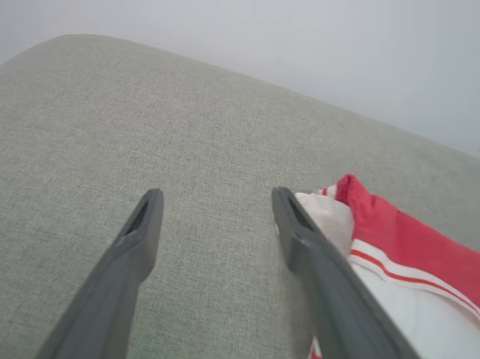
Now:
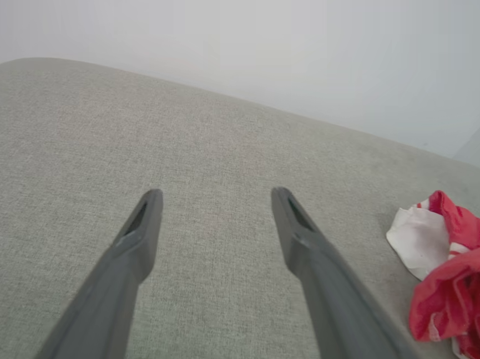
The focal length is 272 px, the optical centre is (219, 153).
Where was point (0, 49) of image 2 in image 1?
[48, 22]
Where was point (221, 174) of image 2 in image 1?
[274, 178]
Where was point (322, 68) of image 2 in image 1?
[378, 61]
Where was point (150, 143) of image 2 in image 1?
[202, 139]
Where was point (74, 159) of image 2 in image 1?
[128, 153]
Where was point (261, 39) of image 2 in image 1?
[315, 26]
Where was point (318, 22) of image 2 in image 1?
[381, 10]
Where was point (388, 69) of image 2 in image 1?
[451, 67]
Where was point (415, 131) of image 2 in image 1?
[470, 135]
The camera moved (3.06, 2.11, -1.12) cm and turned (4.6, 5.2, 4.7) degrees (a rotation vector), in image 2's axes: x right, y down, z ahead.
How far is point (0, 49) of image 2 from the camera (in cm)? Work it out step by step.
Match in image 1: (48, 22)
Lens distortion: too large to triangulate
Depth ≈ 55.8 cm
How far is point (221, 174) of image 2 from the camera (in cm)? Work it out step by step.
Match in image 1: (274, 178)
Lens distortion: small
Without the rotation = (274, 178) rotated by (-4.6, -5.2, -4.7) degrees = (252, 196)
Parallax in x = 252 - 221 = 31 px
Pixels from centre = 252 - 219 = 33 px
Depth = (focal length * move right - pixels from centre * move ahead) / parallax = (272 * 3.06 - 33 * (-1.12)) / 31 = (832.32 - (-36.96)) / 31 = 869.28 / 31 = 28.0 cm
